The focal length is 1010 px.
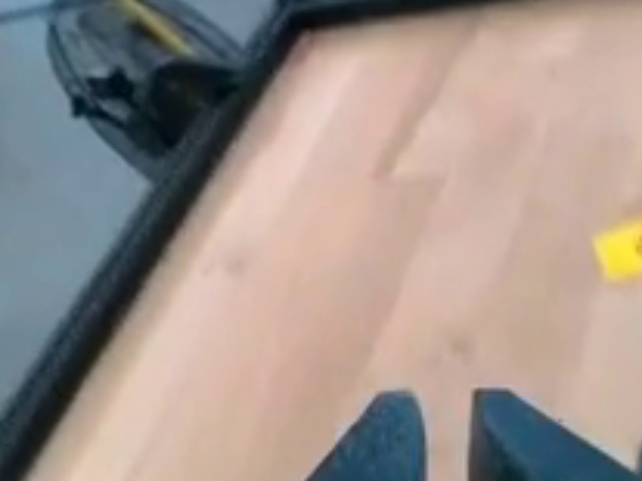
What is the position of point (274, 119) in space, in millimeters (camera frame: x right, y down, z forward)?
(-30, -78, 655)

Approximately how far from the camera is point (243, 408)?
47.4 centimetres

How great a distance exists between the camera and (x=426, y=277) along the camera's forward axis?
0.49 meters

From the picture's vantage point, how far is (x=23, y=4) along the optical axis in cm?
400.1

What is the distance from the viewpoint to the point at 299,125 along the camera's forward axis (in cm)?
63.7

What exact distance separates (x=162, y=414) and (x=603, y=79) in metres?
0.29

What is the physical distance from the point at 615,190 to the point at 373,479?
1.374 feet

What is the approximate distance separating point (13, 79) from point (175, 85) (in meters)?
2.99

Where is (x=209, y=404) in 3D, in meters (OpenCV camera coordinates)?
(-0.054, 0.079, 0.486)

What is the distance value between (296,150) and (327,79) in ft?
0.24

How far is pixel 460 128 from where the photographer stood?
56.3 centimetres

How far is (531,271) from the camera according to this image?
461 mm

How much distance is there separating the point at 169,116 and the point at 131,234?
0.458ft

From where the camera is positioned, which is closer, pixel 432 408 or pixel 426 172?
pixel 432 408

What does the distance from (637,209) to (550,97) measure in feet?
0.37

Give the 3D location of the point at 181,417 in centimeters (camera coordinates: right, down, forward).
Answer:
(-6.8, 8.6, 48.9)

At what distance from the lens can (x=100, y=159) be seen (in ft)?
9.18

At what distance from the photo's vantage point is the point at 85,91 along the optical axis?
80.27 inches

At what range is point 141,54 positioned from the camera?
74.07 inches
